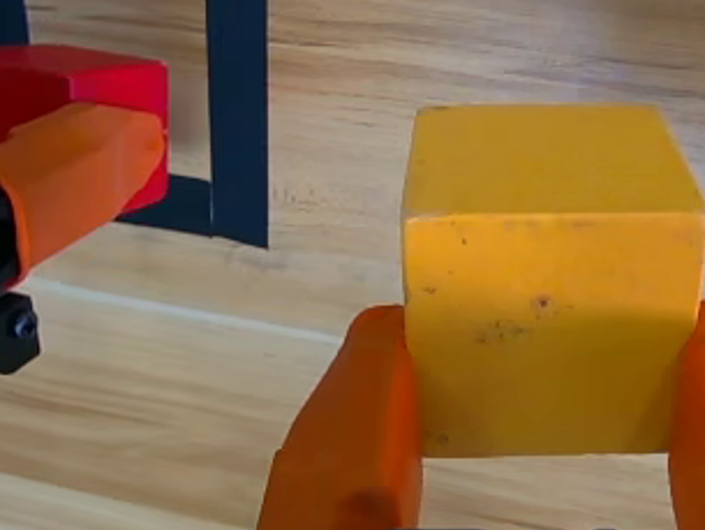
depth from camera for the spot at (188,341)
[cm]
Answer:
Approximately 33.2 centimetres.
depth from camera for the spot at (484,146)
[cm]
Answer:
Approximately 13.3 centimetres.
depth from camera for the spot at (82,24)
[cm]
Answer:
Approximately 29.9 centimetres.
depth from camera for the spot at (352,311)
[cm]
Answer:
Approximately 30.4 centimetres.
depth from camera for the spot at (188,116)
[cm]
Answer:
Approximately 29.8 centimetres.
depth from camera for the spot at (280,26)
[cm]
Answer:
Approximately 27.5 centimetres.
